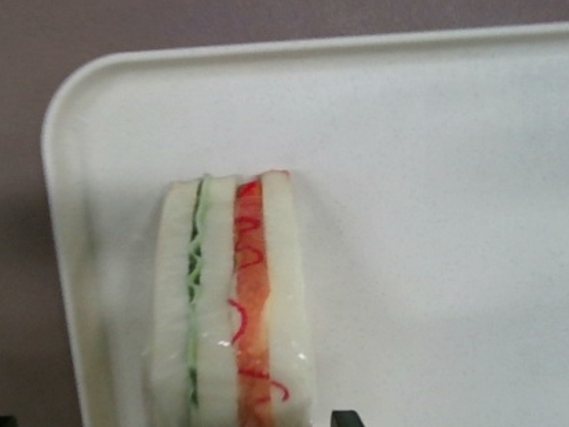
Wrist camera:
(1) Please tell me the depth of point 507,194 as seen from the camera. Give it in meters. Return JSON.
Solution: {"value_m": 0.223}
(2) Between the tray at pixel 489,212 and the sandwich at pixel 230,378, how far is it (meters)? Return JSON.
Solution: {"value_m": 0.132}
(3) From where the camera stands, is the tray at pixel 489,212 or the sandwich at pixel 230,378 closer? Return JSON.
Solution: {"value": "sandwich"}
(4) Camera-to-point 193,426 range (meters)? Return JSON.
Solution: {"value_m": 0.145}
